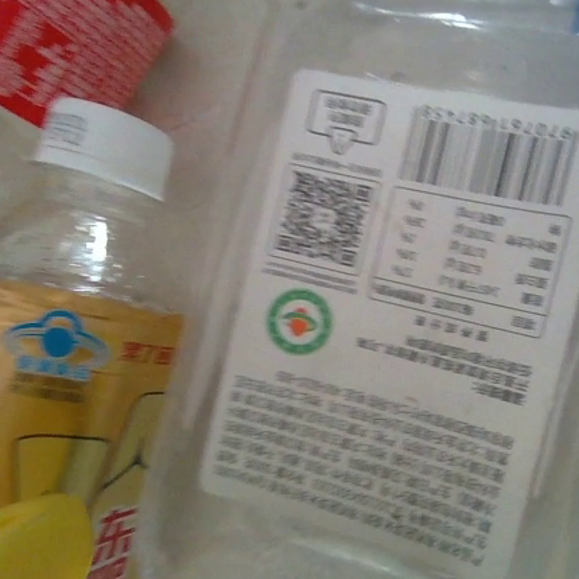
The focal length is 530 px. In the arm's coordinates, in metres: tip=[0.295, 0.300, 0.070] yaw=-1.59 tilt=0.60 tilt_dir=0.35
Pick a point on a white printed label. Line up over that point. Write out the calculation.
White printed label: at (384, 408)
Where the gripper would land: (358, 512)
Gap right in the picture ≈ 0.005 m
Gap up in the picture ≈ 0.018 m
Picture right, in the arm's axes = (cos(yaw), sin(yaw)) = (cos(-1.59), sin(-1.59)) = (-0.019, -1.000)
Picture up, in the arm's axes = (-sin(yaw), cos(yaw)) = (1.000, -0.019)
Move = gap right × picture right + gap up × picture up = 0.005 × (-0.019, -1.000) + 0.018 × (1.000, -0.019) = (0.018, -0.005) m
Goal = tip + move = (0.295, 0.300) + (0.018, -0.005) = (0.313, 0.295) m
Length of the move = √(0.018² + (-0.005)²) = 0.019 m
Already lined up (within 0.02 m)? 0.019 < 0.02, so yes
